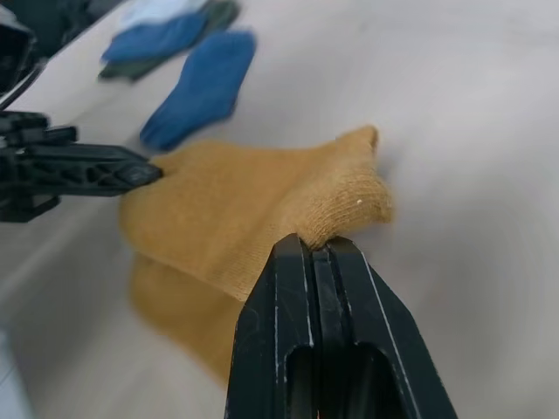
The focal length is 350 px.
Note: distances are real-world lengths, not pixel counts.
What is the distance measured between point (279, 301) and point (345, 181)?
0.042 metres

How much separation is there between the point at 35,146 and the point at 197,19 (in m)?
0.295

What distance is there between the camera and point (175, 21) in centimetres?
43.0

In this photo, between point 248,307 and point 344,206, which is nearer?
point 248,307

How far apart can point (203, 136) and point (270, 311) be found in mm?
250

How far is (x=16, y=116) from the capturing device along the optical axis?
19.0 centimetres

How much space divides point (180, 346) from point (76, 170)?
0.111 meters

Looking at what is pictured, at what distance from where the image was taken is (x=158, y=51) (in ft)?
1.353

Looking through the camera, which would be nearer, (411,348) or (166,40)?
(411,348)

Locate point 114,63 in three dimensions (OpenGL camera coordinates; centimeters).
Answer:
(-21.1, 19.3, -44.9)

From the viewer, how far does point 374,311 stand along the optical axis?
0.062 metres

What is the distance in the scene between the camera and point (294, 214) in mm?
94

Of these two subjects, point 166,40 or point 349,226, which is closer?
point 349,226

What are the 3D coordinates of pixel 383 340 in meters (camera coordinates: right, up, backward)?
(0.018, -0.022, -0.057)

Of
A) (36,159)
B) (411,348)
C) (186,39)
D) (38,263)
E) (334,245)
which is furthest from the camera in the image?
(186,39)

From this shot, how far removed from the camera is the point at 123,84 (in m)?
0.409

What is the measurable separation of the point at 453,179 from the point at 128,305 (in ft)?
0.662

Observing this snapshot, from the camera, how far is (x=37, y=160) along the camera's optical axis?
186 millimetres

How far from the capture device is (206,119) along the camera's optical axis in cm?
29.7

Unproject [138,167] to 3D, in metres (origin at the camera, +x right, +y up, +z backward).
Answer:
(-0.074, 0.023, -0.187)

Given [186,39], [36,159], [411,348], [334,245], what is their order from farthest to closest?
1. [186,39]
2. [36,159]
3. [334,245]
4. [411,348]

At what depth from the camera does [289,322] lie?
0.197 ft

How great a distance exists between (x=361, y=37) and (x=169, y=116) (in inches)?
7.23
